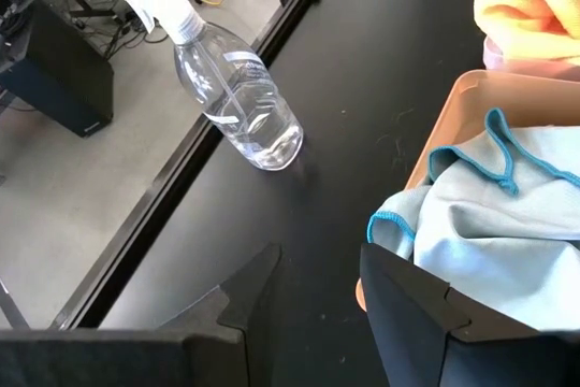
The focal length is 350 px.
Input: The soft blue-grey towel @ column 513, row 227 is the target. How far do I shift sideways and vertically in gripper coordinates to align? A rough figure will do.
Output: 0.14 metres right; 0.05 metres down
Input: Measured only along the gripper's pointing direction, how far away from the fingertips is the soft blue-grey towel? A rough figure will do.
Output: 0.12 metres
